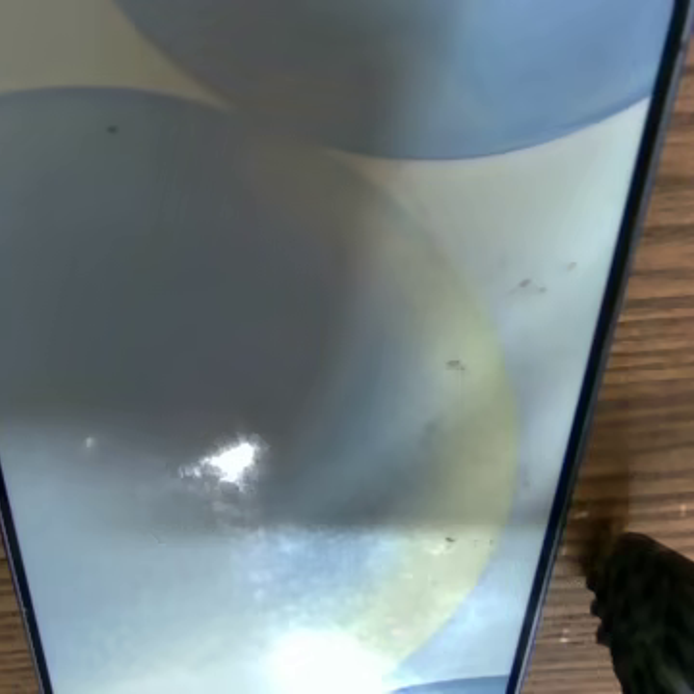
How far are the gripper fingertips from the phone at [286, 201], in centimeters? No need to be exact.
6
